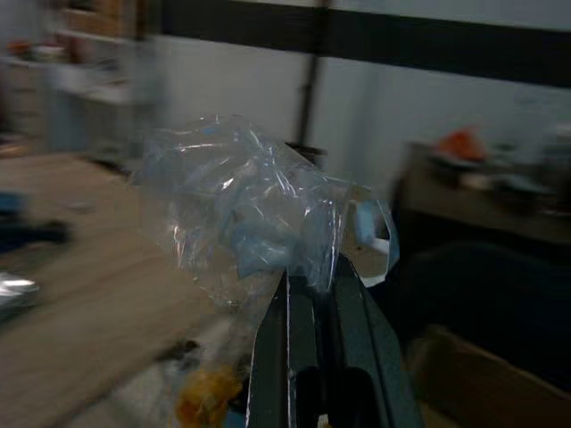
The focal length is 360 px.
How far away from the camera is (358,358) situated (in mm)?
68

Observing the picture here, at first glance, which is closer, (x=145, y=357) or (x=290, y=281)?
(x=290, y=281)

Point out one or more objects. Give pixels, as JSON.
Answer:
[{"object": "crumpled clear plastic wrapper", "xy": [245, 204]}]

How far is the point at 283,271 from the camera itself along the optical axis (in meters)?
0.099

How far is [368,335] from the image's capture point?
0.234ft

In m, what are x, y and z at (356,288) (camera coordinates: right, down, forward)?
(0.016, 0.018, 0.082)

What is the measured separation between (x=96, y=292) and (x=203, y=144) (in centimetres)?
38.0

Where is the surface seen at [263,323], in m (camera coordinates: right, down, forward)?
(-0.005, 0.024, 0.079)

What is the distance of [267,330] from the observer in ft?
0.248

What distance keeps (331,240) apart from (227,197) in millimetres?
37

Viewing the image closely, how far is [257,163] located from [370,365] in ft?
0.222

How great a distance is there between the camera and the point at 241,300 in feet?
0.365

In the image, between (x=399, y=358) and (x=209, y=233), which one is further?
(x=209, y=233)

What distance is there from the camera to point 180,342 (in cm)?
39.1

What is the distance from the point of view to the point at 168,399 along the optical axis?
12.93 inches

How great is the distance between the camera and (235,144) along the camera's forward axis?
4.76 inches

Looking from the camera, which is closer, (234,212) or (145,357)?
(234,212)

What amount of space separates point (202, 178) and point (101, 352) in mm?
320
